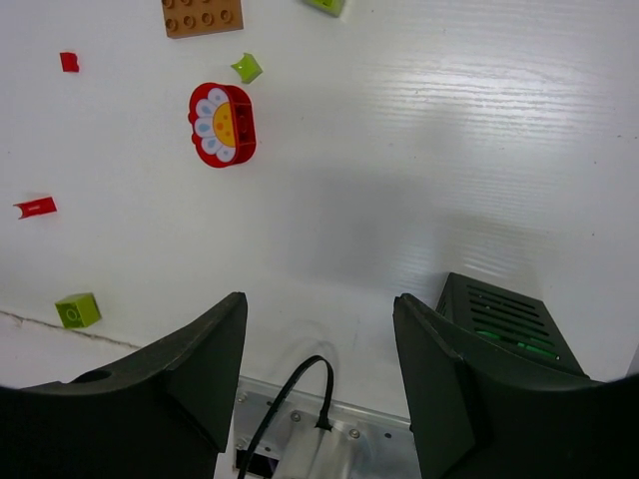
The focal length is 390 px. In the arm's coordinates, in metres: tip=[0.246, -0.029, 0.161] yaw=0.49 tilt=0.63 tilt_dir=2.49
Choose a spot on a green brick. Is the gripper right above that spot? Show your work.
Green brick: at (78, 311)
Going straight down, the gripper lands at: (385, 209)
Gap right in the image ≈ -0.316 m
Gap up in the image ≈ -0.123 m
Image right, in the arm's axes = (cos(yaw), sin(yaw)) = (cos(0.49), sin(0.49)) = (0.882, 0.471)
Image up, in the arm's axes = (-sin(yaw), cos(yaw)) = (-0.471, 0.882)
Move = gap right × image right + gap up × image up = -0.316 × (0.882, 0.471) + (-0.123) × (-0.471, 0.882) = (-0.221, -0.257) m
Target = tip + move = (0.246, -0.029) + (-0.221, -0.257) = (0.025, -0.286) m
Length of the move = √((-0.221)² + (-0.257)²) = 0.339 m
Lined up (within 0.02 m)? 0.339 ≥ 0.02, so no
